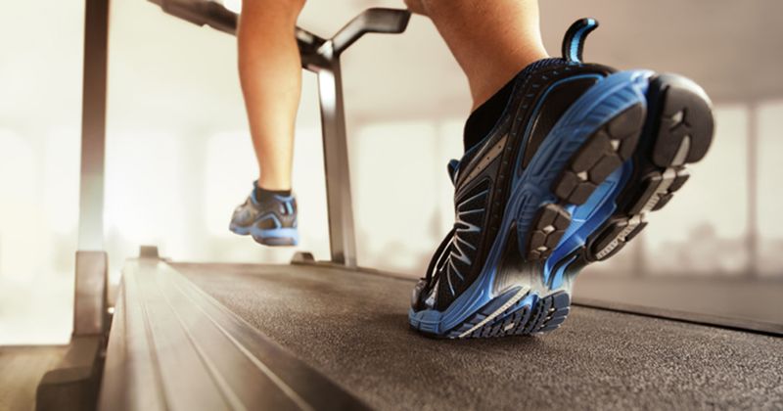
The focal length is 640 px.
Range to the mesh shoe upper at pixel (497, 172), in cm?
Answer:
~52.8 cm
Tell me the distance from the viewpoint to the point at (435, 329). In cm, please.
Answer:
~57.9 cm
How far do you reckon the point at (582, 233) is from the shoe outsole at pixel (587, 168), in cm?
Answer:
~7.2 cm
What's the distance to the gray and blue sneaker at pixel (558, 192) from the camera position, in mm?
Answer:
~452 mm
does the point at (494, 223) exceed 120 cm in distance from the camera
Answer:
No
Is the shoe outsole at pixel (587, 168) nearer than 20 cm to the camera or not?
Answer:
No
